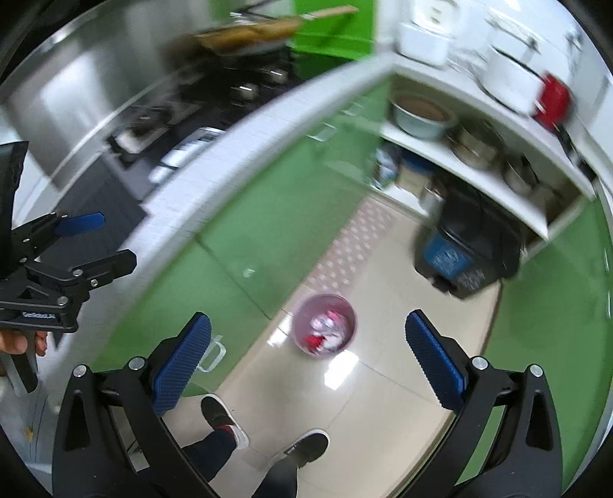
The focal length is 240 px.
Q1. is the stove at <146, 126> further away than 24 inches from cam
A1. no

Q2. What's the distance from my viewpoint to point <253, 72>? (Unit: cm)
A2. That's 52.9 centimetres.

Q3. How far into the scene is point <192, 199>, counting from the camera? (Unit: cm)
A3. 30.0 centimetres from the camera.

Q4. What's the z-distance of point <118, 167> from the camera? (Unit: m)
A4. 0.369 metres or so.

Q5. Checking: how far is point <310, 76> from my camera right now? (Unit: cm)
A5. 48.7 centimetres or so.

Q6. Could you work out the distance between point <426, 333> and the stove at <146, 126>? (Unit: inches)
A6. I'd say 23.5 inches.

